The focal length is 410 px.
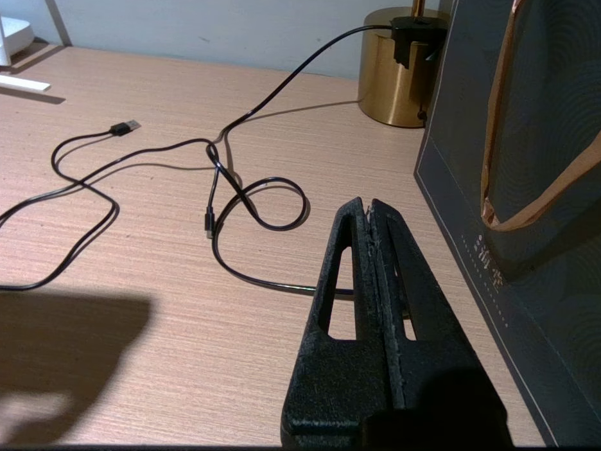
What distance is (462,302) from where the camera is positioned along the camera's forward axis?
33.2 centimetres

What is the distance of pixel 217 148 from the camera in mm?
474

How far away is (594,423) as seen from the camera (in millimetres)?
209

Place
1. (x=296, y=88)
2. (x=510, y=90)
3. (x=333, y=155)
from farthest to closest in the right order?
1. (x=296, y=88)
2. (x=333, y=155)
3. (x=510, y=90)

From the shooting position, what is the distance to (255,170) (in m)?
0.446

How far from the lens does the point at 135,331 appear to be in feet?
1.026

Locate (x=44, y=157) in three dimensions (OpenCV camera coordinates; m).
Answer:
(-0.272, -0.073, 0.462)

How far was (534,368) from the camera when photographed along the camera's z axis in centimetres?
25.9

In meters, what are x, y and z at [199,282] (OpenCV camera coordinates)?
(-0.081, 0.047, 0.344)

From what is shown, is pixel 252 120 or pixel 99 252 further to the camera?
pixel 252 120

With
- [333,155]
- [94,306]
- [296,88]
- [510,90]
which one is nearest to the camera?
[510,90]

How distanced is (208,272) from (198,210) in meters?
0.078

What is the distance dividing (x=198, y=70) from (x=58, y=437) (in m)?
0.492

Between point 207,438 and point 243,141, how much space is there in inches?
12.65

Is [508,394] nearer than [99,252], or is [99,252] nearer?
[508,394]

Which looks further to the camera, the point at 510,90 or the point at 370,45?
the point at 370,45

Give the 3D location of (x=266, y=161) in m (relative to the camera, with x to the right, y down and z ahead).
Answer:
(-0.036, -0.070, 0.457)

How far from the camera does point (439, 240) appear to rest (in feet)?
1.227

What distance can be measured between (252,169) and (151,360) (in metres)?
0.222

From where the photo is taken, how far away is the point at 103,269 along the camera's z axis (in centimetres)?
35.5

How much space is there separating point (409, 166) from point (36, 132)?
1.391 ft

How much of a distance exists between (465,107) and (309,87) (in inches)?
11.86

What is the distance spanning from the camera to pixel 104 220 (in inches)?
15.50
